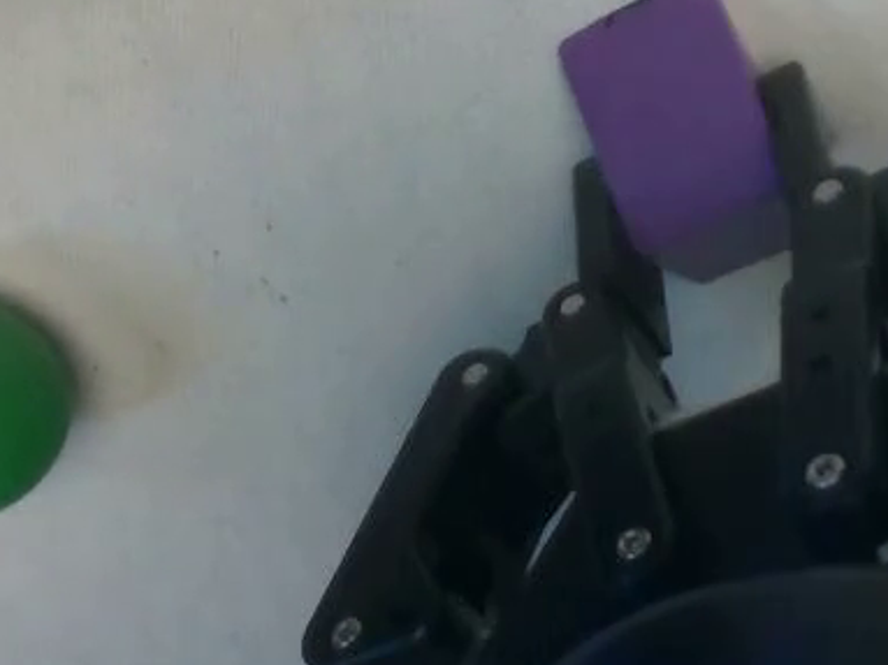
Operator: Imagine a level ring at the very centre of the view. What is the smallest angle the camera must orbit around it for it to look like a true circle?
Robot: around 35 degrees
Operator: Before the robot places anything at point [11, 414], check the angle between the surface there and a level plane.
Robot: around 60 degrees
